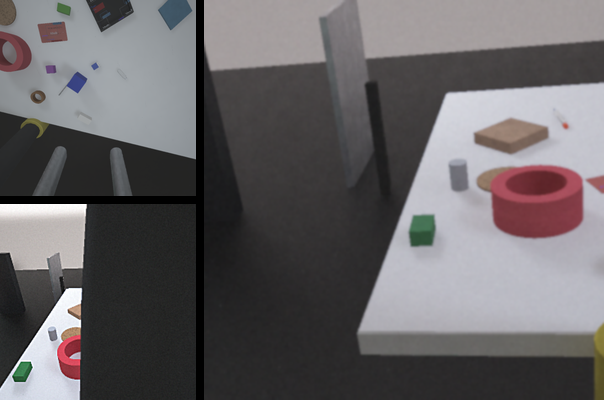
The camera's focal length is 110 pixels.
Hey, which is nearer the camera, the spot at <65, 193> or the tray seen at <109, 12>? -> the tray seen at <109, 12>
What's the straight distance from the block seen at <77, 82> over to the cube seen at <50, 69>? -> 4 in
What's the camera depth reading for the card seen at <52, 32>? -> 14 in
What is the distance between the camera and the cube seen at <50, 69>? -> 15 in
